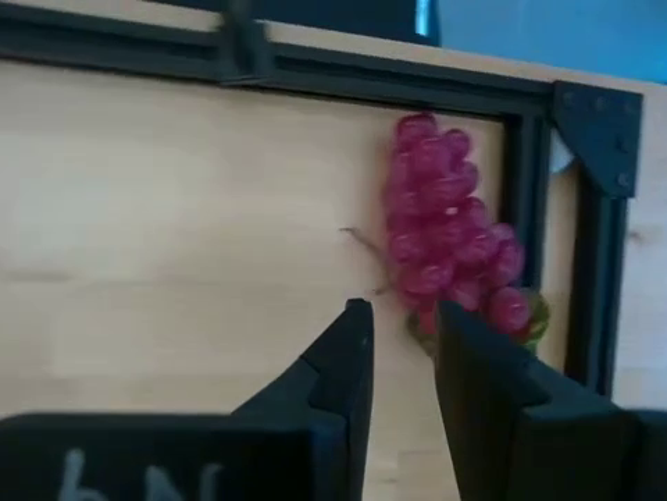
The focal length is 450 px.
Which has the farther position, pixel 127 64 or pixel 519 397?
pixel 127 64

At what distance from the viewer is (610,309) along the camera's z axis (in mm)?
261

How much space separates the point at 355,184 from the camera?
23.8cm

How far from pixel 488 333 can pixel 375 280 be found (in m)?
0.157

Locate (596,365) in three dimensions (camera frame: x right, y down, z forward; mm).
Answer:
(156, 68, 260)

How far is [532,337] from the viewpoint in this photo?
21.3 cm

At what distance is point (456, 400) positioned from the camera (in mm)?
84

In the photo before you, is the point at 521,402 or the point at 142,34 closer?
the point at 521,402

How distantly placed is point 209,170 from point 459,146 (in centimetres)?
12.2

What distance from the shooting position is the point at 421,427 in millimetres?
250

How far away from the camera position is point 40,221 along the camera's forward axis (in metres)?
0.216

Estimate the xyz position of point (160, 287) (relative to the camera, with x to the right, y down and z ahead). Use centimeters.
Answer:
(-8.5, 1.8, 22.6)

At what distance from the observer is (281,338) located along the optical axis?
23.6cm

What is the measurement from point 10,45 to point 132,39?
5.0 centimetres

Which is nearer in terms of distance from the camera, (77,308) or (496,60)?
(77,308)

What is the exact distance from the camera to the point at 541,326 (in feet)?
0.705

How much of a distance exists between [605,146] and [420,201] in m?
0.121

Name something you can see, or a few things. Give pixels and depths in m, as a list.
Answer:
- black frame rail (541,209): 0.247 m
